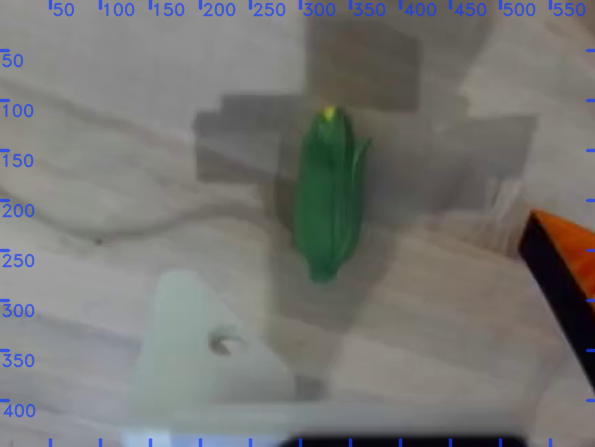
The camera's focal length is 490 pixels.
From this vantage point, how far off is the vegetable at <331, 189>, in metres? 0.243 m
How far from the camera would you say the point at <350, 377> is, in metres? 0.331 m
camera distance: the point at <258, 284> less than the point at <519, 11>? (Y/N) N
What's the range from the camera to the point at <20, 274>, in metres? 0.284 m
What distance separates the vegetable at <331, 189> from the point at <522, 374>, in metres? 0.209 m
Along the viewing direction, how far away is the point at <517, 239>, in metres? 0.299 m
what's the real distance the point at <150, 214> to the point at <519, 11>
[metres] 0.221 m
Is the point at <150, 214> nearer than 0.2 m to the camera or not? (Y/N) N
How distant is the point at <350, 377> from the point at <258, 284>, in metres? 0.096 m
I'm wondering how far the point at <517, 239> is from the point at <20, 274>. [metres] 0.296 m
